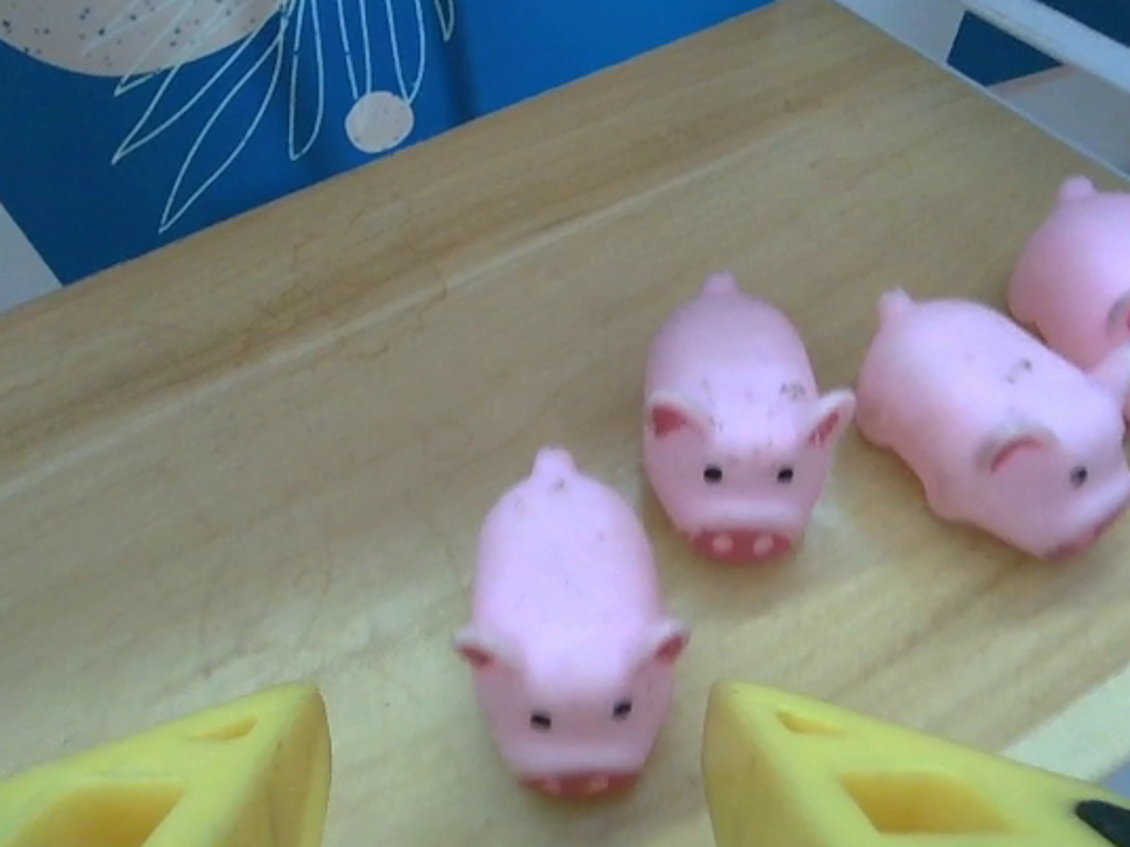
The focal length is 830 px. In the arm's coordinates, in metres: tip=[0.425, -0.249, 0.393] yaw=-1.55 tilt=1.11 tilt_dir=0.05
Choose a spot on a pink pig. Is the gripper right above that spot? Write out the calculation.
Pink pig: pixel (573, 647)
Going straight down, the gripper lands at: (531, 792)
Gap right in the image ≈ 0.007 m
Gap up in the image ≈ 0.015 m
Image right, in the arm's axes = (cos(yaw), sin(yaw)) = (cos(-1.55), sin(-1.55)) = (0.021, -1.000)
Image up, in the arm's axes = (-sin(yaw), cos(yaw)) = (1.000, 0.021)
Move = gap right × image right + gap up × image up = 0.007 × (0.021, -1.000) + 0.015 × (1.000, 0.021) = (0.015, -0.007) m
Target = tip + move = (0.425, -0.249) + (0.015, -0.007) = (0.440, -0.256) m
Length of the move = √(0.015² + (-0.007)²) = 0.017 m
Lined up (within 0.02 m)? 0.017 < 0.02, so yes
